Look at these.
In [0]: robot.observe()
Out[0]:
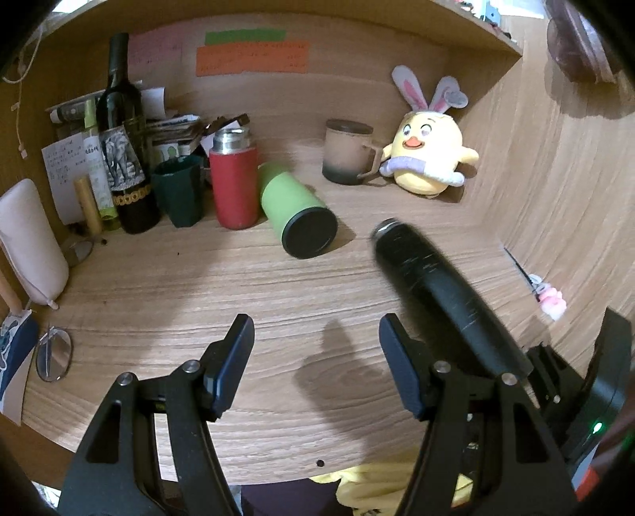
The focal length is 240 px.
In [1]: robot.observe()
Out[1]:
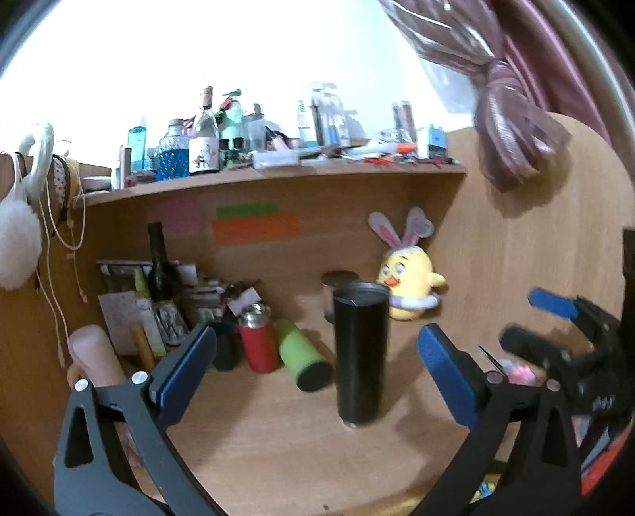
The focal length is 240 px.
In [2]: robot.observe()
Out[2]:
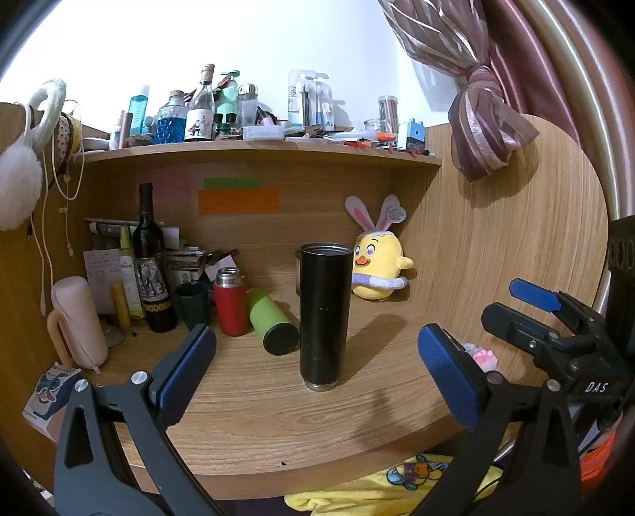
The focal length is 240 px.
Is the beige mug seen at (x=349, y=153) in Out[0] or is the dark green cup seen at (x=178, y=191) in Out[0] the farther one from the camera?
The beige mug
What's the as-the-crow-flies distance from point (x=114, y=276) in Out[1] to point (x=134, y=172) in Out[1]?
22.0 cm
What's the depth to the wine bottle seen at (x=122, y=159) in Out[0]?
21.7 cm
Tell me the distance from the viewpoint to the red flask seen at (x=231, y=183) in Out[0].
26.8 cm
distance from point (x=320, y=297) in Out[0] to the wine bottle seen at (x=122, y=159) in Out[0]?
30.0 cm
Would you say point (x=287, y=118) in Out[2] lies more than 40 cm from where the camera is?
Yes
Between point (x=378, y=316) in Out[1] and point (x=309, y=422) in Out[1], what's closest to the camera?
Point (x=378, y=316) in Out[1]
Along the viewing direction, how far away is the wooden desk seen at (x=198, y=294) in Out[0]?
22.4 cm
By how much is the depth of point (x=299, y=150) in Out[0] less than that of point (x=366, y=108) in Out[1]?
10.1 cm
